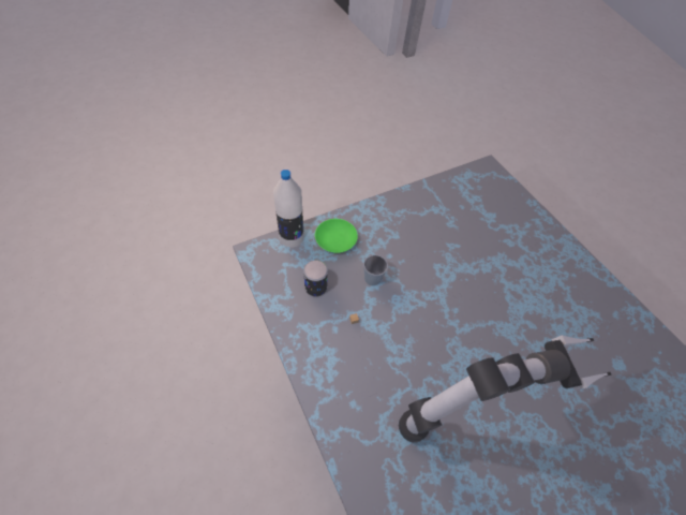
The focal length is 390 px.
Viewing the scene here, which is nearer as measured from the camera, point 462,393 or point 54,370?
point 462,393

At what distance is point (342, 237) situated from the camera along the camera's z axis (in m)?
1.390

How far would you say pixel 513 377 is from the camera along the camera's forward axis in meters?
0.796

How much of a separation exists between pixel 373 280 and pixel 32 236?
1.920 meters

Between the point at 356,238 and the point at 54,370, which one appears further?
the point at 54,370

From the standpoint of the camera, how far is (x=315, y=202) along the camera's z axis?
2.281m

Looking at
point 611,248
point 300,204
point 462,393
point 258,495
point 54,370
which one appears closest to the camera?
point 462,393

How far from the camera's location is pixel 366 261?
1.249 metres

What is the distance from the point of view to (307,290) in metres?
1.239

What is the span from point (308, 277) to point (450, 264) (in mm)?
518

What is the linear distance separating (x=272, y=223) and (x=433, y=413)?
1.532 meters

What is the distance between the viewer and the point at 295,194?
1.167m

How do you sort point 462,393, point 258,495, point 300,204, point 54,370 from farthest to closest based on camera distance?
point 54,370 → point 258,495 → point 300,204 → point 462,393

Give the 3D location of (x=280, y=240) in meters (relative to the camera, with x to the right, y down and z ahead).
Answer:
(-0.222, -0.059, 1.368)

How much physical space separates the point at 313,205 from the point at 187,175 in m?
0.802

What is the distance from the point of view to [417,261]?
1354 mm

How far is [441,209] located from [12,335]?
1.959 meters

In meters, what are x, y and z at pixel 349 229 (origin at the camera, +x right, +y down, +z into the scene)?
(0.025, -0.102, 1.396)

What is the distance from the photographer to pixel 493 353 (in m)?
1.179

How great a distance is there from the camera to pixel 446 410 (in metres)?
0.845

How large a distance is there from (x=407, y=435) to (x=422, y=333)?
311mm

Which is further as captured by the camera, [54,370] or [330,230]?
[54,370]

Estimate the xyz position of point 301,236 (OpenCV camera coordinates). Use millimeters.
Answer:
(-143, -73, 1345)
